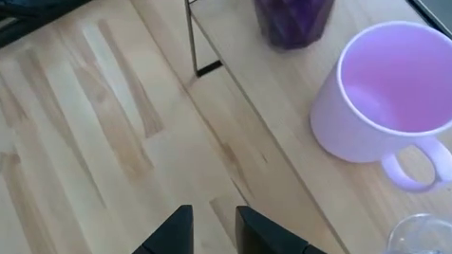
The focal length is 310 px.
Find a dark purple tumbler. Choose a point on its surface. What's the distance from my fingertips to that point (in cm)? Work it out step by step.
Where the fingertips would meet: pixel (222, 219), depth ≈ 10.9 cm
Dark purple tumbler: pixel (291, 15), depth ≈ 26.1 cm
Forward = object depth - fingertip depth = 26.1 - 10.9 = 15.2 cm
Right of the fingertips ≈ 7.4 cm
Down from the fingertips ≈ -14.7 cm
Straight-line distance = √(forward² + right² + down²) = √(15.2² + 7.4² + (-14.7)²) = 22.4 cm
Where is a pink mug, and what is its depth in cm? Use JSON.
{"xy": [395, 95], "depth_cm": 25.8}
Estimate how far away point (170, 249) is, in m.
0.071
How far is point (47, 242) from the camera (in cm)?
44.1
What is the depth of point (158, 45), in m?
0.507
